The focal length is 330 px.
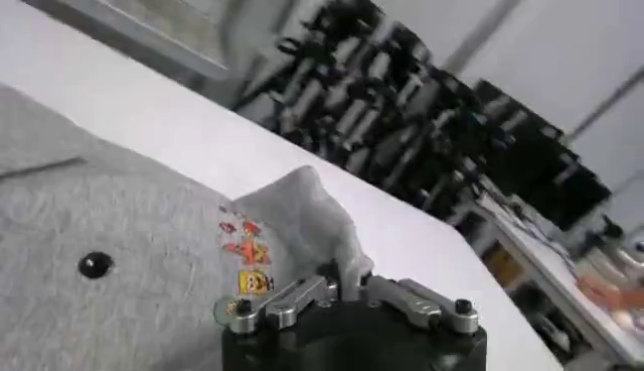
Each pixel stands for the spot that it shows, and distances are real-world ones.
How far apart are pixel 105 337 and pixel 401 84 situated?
3.676 feet

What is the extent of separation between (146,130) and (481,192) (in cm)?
129.9

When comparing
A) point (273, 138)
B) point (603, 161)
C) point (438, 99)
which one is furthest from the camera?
point (603, 161)

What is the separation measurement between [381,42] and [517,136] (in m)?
0.93

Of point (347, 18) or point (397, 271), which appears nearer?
point (397, 271)

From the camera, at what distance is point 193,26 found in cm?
88.1

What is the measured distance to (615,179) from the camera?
274.4 centimetres

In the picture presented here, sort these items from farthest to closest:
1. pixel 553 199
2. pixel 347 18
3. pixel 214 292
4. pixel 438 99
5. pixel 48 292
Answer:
1. pixel 553 199
2. pixel 438 99
3. pixel 347 18
4. pixel 214 292
5. pixel 48 292

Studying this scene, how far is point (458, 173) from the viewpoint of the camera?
138.8 centimetres

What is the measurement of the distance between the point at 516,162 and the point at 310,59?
1.11 meters

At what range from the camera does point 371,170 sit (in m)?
1.41

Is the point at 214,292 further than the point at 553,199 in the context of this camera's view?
No

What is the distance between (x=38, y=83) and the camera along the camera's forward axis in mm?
269

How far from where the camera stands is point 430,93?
4.280 ft

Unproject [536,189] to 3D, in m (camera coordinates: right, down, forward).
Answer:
(1.091, -0.004, 1.682)

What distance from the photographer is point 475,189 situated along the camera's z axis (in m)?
1.34

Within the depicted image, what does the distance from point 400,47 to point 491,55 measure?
0.94 metres

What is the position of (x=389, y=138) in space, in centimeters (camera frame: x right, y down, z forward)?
(28.9, -22.0, 143.2)

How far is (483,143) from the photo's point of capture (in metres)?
1.44

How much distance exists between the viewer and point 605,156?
2.52 m

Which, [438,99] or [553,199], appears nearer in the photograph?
[438,99]

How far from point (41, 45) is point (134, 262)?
255 mm

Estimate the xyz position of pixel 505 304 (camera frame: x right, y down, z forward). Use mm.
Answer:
(315, 198, 569)
